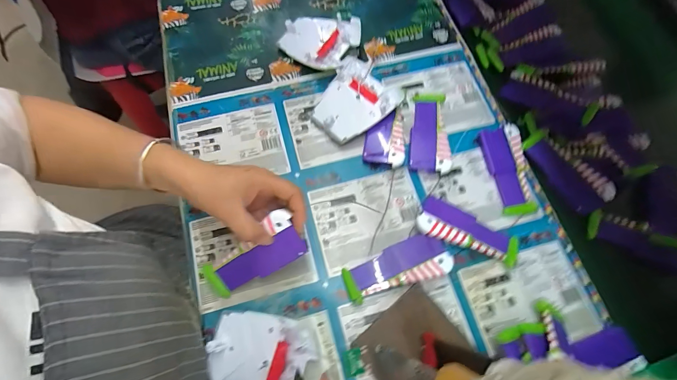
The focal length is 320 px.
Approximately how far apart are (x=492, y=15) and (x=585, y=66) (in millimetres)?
155

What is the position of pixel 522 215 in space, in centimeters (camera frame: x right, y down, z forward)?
(23.0, 3.2, 39.9)

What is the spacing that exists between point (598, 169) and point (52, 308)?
0.55 meters

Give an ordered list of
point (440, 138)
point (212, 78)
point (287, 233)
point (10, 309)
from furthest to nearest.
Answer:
point (212, 78) → point (440, 138) → point (287, 233) → point (10, 309)

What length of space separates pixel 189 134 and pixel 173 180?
0.462 ft

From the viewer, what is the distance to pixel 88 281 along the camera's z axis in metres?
0.21

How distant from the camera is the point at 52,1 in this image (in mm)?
651

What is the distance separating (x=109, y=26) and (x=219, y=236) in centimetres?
63.6

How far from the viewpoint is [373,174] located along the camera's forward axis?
1.367 ft

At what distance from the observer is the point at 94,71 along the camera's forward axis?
2.477 feet

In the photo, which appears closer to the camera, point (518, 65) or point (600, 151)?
point (600, 151)

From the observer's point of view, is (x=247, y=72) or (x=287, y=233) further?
(x=247, y=72)

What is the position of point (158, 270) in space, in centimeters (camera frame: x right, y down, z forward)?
(-15.0, 6.7, 26.7)

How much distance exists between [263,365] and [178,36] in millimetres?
470

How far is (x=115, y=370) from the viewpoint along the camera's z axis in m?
0.21

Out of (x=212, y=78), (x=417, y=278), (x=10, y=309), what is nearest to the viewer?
(x=10, y=309)

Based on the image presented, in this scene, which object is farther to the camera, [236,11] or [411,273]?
[236,11]

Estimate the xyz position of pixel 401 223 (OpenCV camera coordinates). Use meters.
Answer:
(0.078, 0.041, 0.396)

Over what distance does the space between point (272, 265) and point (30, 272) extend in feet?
0.61

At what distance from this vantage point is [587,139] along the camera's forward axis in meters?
0.43

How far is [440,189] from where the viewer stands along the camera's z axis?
0.41m

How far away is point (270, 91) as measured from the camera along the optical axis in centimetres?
45.7

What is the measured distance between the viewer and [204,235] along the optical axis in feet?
1.26
